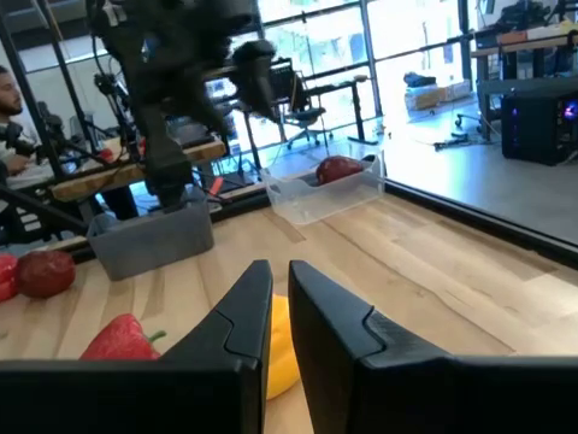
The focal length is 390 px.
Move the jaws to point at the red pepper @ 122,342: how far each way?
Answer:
123 millimeters to the left / 169 millimeters down
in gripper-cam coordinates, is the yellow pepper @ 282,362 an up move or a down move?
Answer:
Down
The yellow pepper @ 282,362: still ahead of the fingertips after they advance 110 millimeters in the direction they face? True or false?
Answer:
True
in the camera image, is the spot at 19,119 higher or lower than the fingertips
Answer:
Higher
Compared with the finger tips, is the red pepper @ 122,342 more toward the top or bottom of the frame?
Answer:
Bottom
